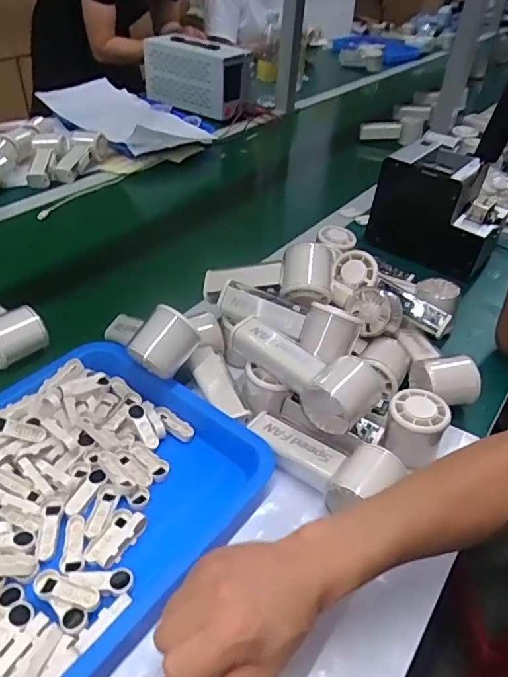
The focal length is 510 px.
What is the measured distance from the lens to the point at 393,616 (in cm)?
40.6

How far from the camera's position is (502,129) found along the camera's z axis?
0.706 m

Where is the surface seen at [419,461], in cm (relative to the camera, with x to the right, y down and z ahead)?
(17.3, 12.9, 53.7)

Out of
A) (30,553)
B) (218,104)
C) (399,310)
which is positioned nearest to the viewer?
(30,553)

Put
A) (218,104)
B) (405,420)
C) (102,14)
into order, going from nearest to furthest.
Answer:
(405,420) < (218,104) < (102,14)

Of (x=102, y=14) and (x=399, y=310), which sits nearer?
(x=399, y=310)

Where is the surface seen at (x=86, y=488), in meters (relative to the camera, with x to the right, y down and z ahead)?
(-0.151, 0.135, 0.461)

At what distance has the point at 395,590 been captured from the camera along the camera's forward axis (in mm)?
420

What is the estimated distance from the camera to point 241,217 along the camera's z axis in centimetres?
140.4

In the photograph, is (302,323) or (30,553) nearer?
(30,553)

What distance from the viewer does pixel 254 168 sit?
1.346 meters

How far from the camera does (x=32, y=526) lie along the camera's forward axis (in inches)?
17.02

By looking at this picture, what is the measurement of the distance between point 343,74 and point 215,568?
79.37 inches

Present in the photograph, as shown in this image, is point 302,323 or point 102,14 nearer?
point 302,323

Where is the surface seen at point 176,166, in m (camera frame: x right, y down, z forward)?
(-0.175, -0.386, 1.152)

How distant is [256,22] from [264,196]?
3.230 feet

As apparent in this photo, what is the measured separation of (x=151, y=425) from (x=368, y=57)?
1.887 m

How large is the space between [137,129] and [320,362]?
746mm

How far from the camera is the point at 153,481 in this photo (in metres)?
0.475

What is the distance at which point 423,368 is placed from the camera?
57.0 centimetres

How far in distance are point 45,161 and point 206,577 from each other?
905 mm

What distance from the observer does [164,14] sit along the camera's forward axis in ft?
5.802

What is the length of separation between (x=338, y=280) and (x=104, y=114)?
97.2 centimetres
